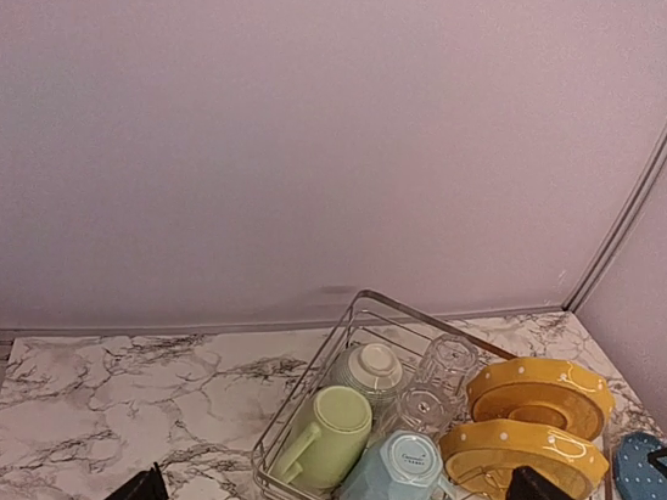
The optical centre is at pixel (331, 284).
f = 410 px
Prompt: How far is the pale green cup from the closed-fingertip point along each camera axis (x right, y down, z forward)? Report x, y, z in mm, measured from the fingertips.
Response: (-2, 78, 268)

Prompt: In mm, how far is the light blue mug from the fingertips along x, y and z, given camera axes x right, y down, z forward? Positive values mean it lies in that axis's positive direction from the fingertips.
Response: (52, 119, 232)

